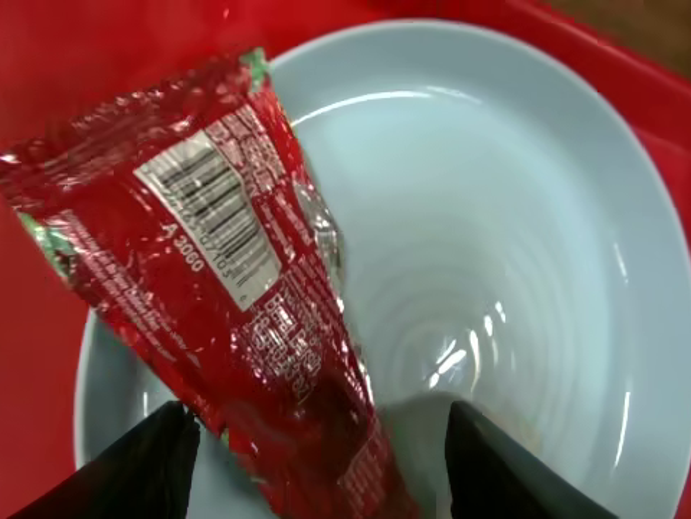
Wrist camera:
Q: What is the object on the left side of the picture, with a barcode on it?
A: It is a shiny red plastic packet with white printing.
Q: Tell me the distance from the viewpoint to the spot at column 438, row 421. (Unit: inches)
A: 5.6 inches
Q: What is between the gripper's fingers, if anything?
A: The lower part of a red packet
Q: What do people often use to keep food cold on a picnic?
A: A cooler with ice packs
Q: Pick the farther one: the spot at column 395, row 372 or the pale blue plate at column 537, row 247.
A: the pale blue plate at column 537, row 247
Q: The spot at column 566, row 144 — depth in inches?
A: 6.0 inches
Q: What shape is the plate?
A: Round
